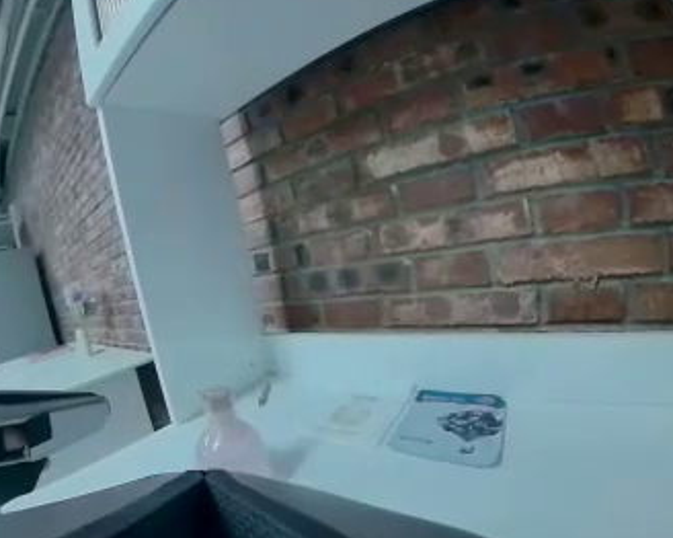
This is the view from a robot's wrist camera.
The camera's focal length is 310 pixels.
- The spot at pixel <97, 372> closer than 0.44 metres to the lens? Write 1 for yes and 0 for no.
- 0
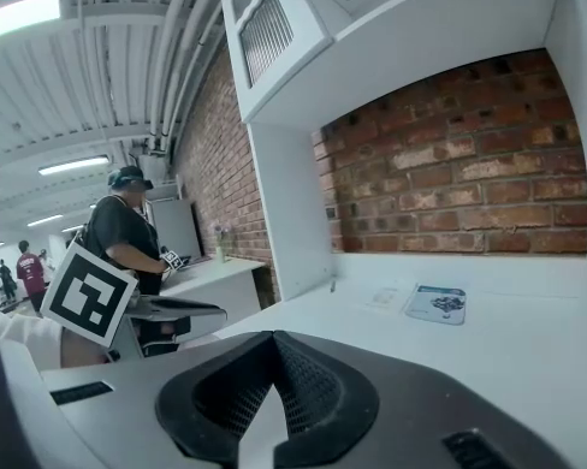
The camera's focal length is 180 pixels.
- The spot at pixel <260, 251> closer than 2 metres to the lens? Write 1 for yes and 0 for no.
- 1
